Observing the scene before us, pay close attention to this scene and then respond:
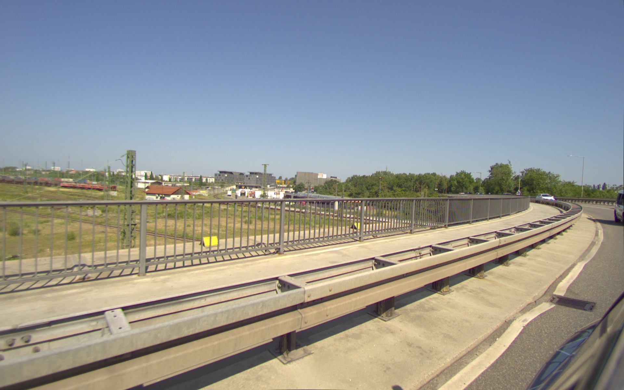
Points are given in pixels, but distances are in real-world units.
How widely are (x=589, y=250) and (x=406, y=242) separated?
532 cm

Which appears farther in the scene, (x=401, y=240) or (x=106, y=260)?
(x=106, y=260)

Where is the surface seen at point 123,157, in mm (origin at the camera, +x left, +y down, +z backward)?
(11147, -1987, -19532)

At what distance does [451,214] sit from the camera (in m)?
10.9

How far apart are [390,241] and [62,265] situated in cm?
3904

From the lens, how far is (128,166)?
64.7 ft

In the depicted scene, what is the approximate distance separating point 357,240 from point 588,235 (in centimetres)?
916

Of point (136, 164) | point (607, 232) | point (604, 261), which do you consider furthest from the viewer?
point (136, 164)

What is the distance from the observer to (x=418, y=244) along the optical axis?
7519 mm

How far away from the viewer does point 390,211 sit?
8.30m

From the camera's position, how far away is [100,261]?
120 ft

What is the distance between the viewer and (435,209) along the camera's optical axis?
1001 cm

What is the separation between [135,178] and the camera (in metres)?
20.2

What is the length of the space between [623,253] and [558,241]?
1.32 metres

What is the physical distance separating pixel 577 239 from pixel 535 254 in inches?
164

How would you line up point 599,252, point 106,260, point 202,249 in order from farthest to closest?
point 202,249 > point 106,260 > point 599,252

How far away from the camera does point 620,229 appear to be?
45.3 ft

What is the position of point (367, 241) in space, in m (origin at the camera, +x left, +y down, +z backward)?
(-1.40, 1.14, -7.53)

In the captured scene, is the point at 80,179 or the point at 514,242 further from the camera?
the point at 80,179

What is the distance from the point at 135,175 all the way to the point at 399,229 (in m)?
17.3

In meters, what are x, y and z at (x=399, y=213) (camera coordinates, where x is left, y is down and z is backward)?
(-2.42, 0.56, -8.54)

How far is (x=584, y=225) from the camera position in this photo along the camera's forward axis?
14.1 metres

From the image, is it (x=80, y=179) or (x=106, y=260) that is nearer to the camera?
(x=80, y=179)
